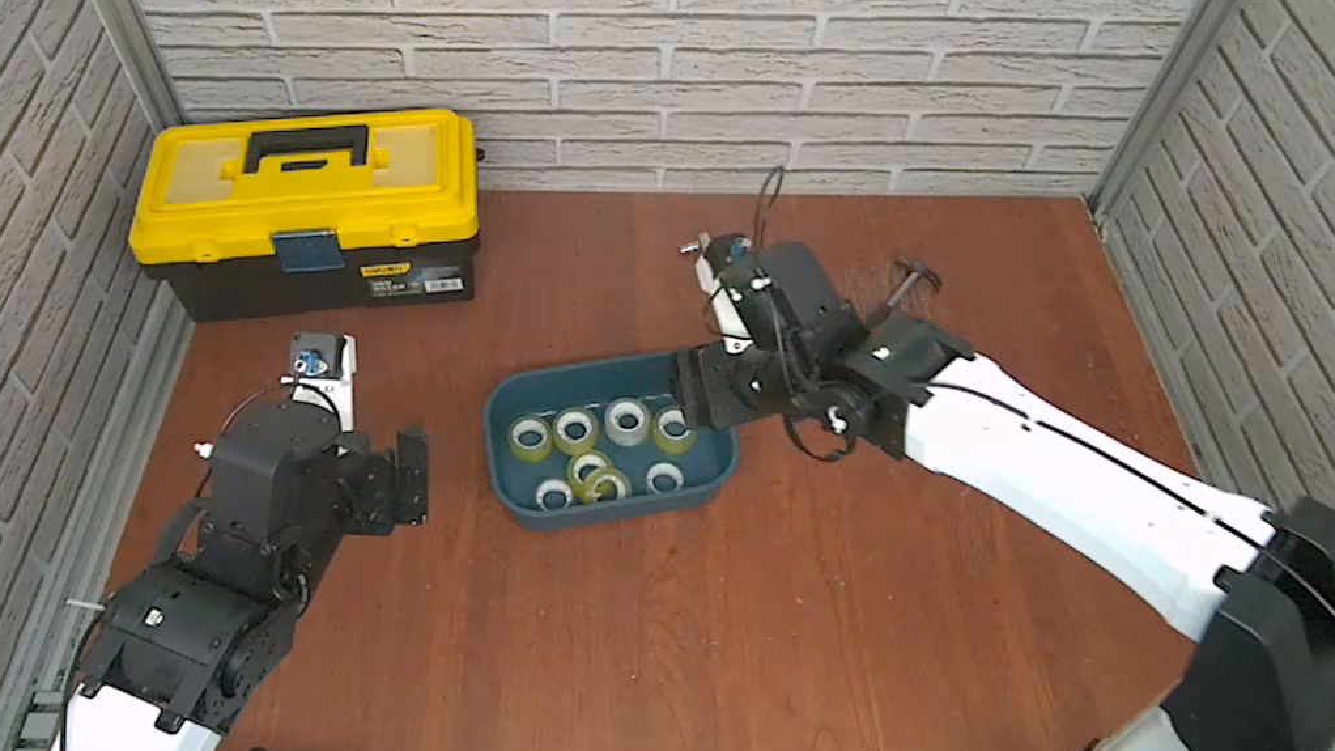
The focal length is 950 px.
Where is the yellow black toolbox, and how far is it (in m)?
(249, 215), 0.988 m
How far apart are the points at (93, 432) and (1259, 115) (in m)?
1.283
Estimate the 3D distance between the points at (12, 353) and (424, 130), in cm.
45.8
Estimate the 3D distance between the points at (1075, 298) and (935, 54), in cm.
33.9
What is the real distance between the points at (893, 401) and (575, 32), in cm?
67.1
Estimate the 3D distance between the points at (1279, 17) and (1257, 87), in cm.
7.1
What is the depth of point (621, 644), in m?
0.877
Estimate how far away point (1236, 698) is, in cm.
44.7
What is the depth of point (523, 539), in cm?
93.3
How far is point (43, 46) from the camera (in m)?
0.924
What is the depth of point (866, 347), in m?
0.597
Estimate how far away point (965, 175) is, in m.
1.256
